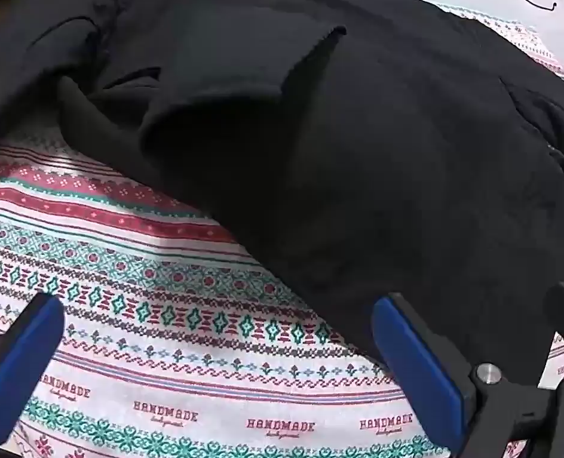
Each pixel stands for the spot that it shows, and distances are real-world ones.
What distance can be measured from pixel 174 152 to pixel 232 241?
4.22 inches

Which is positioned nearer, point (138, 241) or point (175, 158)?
point (175, 158)

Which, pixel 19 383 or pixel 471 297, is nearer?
pixel 19 383

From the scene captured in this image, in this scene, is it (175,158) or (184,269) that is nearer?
(175,158)

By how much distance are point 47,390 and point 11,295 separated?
8.7cm

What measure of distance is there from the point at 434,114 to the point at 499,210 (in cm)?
9.7

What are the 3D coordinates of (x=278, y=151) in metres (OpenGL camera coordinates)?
(-0.001, 0.041, -0.192)

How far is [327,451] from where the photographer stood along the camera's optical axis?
0.195 metres

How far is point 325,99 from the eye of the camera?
0.206 metres

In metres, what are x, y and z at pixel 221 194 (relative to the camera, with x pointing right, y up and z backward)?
(-0.031, 0.018, -0.187)

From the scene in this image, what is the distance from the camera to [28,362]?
0.256 feet

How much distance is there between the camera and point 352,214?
22.3cm

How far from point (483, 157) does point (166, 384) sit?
309 millimetres

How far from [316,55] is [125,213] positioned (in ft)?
0.609

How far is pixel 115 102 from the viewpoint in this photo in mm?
245

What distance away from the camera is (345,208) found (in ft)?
0.720

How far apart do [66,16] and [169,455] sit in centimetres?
37.8

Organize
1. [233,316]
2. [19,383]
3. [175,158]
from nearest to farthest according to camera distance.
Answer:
[19,383] < [175,158] < [233,316]

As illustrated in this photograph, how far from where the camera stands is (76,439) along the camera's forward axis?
0.579 ft

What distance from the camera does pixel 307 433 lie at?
201 mm

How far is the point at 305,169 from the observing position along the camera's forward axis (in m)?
0.200

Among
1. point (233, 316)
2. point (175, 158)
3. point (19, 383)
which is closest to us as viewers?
point (19, 383)

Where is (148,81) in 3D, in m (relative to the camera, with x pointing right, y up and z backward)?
(-0.098, 0.111, -0.247)
